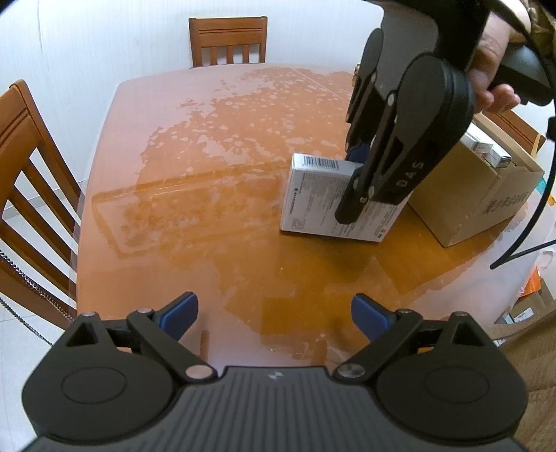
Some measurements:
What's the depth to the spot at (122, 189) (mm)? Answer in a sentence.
The camera sees the spot at (122, 189) at a depth of 238 millimeters.
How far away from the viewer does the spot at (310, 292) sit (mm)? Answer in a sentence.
The camera is separated from the spot at (310, 292) by 190 millimeters.
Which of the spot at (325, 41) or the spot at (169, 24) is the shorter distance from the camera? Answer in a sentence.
Of the spot at (325, 41) and the spot at (169, 24), the shallower in depth is the spot at (169, 24).
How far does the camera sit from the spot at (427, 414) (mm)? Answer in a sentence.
As far as I can tell, the spot at (427, 414) is 38 millimeters from the camera.
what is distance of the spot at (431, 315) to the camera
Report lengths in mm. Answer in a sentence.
The spot at (431, 315) sits 184 millimeters from the camera.
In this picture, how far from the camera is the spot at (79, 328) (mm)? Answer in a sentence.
The photo places the spot at (79, 328) at a depth of 67 millimeters.
